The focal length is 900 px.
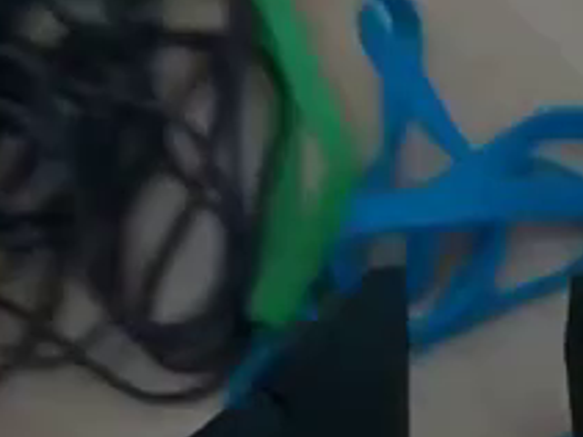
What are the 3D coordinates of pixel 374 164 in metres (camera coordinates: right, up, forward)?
(0.016, 0.010, 0.168)

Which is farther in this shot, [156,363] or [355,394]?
[156,363]

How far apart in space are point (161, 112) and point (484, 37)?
0.214 ft

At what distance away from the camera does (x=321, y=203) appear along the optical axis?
6.25 inches

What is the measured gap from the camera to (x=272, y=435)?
0.224 feet

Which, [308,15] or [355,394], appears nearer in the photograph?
[355,394]

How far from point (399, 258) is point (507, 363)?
26 millimetres

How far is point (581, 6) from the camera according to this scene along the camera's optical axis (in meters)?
0.174

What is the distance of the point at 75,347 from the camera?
165 mm

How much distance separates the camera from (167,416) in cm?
16.0

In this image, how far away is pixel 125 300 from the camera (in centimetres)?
16.6

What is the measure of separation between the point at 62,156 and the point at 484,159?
8.0 centimetres

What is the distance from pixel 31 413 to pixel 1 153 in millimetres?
50

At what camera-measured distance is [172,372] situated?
0.161 m

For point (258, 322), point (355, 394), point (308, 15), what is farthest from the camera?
point (308, 15)

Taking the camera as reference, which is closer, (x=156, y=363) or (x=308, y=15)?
(x=156, y=363)

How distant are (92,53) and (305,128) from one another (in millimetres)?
46

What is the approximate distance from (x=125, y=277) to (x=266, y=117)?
0.040 meters

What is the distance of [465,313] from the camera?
0.155 metres

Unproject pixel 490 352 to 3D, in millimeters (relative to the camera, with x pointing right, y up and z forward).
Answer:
(35, -23, 154)

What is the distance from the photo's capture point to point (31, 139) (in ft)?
0.585

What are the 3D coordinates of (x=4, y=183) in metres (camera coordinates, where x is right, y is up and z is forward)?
(-0.053, 0.007, 0.176)

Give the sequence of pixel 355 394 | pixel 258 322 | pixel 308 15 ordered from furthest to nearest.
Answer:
pixel 308 15
pixel 258 322
pixel 355 394
